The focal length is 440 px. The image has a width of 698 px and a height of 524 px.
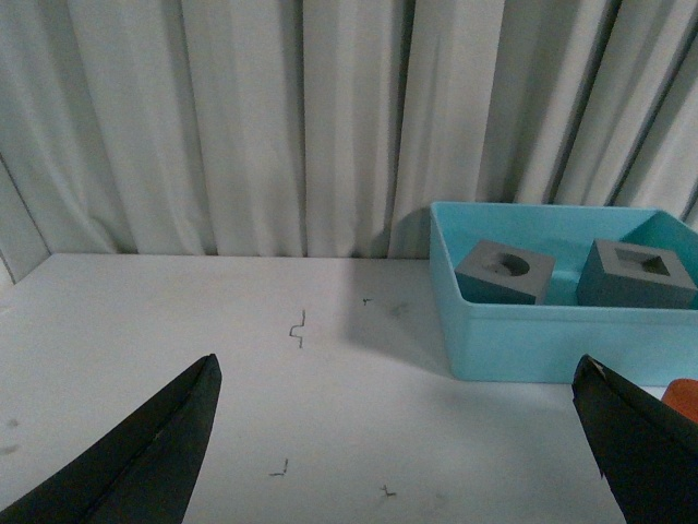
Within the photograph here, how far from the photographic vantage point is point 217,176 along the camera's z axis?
1.876ft

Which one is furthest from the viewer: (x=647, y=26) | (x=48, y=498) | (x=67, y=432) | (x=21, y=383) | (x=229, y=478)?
(x=647, y=26)

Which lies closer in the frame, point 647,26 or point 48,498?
point 48,498

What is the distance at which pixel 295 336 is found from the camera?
506 mm

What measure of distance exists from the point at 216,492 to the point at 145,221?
16.03 inches

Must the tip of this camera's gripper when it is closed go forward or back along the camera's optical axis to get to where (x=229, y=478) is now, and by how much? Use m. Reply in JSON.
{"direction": "forward", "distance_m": 0.254}

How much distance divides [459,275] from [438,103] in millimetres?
205

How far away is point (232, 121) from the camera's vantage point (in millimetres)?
529

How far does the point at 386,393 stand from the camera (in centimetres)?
43.5

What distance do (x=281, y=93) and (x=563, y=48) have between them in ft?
1.08

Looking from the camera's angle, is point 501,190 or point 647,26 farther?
point 501,190

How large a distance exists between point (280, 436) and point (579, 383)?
0.34 m

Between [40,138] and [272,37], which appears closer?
[272,37]

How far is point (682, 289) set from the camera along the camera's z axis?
451 millimetres

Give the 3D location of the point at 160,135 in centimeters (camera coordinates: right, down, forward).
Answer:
(-23.4, -16.5, 53.9)

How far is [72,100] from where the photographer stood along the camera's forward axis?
1.725 ft

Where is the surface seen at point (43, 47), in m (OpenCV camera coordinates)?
(-0.346, -0.250, 0.488)

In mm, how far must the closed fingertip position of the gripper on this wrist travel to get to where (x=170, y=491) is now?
51

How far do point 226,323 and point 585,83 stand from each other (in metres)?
0.53

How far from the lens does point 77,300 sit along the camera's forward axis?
0.56m

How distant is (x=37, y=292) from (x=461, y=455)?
0.57 metres

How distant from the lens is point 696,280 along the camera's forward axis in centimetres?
51.3

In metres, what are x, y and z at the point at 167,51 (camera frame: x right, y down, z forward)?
(-0.207, -0.247, 0.493)

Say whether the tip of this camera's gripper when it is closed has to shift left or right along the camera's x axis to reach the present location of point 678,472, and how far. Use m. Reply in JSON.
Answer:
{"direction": "right", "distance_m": 0.046}

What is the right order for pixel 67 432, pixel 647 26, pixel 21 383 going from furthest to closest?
pixel 647 26 > pixel 21 383 > pixel 67 432

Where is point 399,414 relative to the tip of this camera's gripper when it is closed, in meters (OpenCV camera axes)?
(0.040, 0.117, 0.312)

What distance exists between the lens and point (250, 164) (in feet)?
1.85
